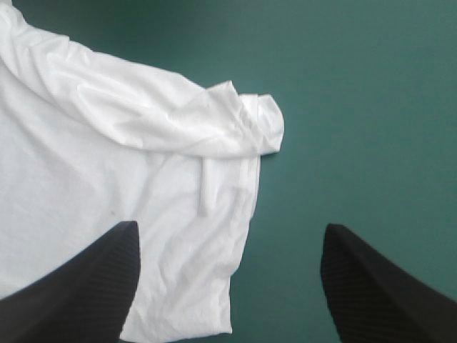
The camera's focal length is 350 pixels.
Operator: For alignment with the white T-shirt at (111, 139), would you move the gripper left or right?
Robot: Left, as far as I can tell.
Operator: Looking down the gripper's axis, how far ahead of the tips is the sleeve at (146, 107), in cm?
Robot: 29.2 centimetres from the fingertips.
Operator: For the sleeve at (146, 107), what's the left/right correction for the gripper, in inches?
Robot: 3.7 inches to the left, more or less.
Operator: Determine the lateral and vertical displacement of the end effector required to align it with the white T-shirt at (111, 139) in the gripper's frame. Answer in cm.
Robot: It's 13.0 centimetres to the left and 5.0 centimetres down in the gripper's frame.
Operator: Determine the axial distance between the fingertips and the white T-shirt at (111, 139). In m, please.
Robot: Around 0.269 metres to go.
